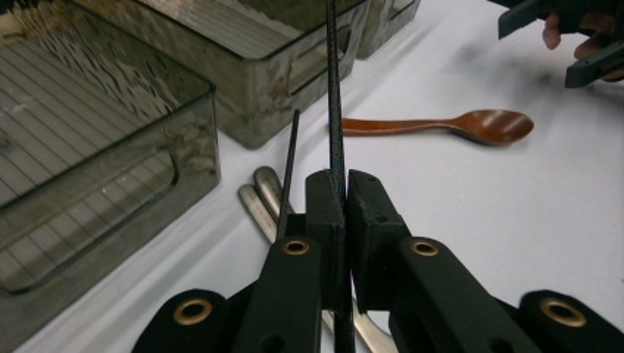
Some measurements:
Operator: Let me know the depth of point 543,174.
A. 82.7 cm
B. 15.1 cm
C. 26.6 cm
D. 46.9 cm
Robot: C.
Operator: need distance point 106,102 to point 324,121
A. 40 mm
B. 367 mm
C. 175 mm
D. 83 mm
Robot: C.
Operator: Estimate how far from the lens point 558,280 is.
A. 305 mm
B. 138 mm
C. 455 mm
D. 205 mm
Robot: D.
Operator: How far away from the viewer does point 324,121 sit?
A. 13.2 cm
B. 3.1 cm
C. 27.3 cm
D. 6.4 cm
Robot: C.
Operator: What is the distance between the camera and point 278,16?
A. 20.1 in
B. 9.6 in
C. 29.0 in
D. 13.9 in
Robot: D.
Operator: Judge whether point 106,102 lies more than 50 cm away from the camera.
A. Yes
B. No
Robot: B.
